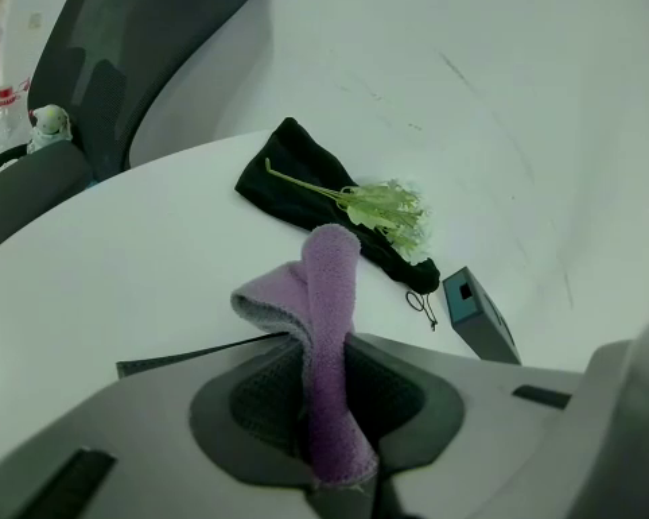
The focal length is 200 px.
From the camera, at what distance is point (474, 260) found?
18.75 inches

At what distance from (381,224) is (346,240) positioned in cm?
18.0

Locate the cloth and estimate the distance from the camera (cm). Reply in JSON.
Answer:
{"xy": [326, 275], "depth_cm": 11.0}

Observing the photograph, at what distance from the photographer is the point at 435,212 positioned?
1.372 feet

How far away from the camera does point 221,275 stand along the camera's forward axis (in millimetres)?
139

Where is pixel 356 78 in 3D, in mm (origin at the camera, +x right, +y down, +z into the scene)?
(59, -324, 284)

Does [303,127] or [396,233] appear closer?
[396,233]

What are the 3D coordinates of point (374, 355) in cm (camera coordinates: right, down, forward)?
(2.3, 4.3, 8.7)

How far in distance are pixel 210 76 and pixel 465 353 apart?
77.4cm

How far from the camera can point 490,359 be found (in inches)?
14.56

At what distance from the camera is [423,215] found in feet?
0.950

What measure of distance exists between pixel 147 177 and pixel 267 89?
12.83 inches

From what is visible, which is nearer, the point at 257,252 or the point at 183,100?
the point at 257,252

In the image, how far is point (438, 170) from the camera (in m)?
0.362

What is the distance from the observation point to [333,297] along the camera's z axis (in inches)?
4.20

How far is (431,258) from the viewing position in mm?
494

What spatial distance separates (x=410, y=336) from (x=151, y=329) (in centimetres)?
26.8

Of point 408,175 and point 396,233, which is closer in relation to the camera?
point 396,233
